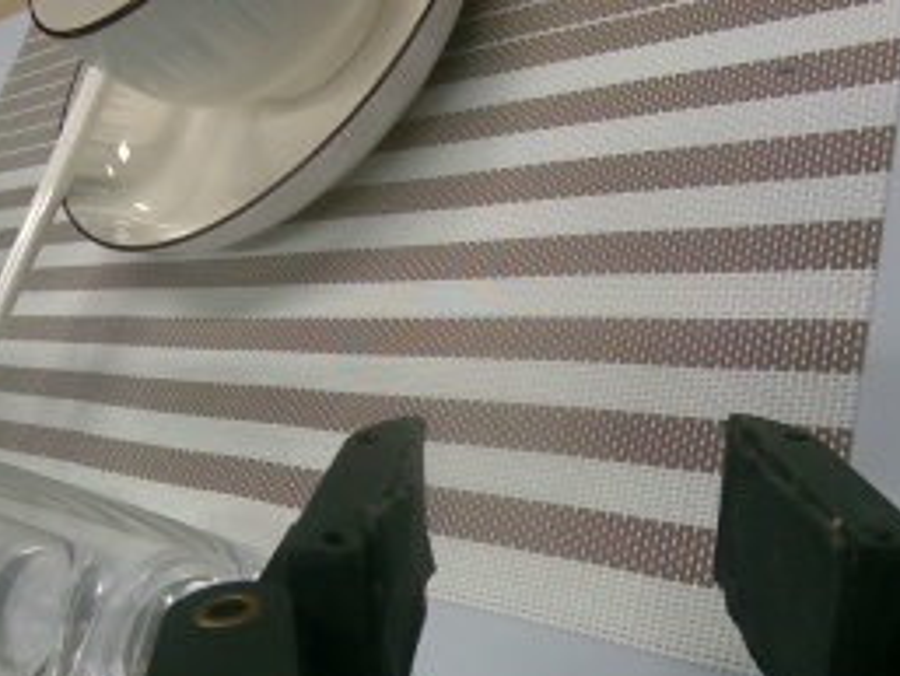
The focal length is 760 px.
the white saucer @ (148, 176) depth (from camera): 27.0 centimeters.
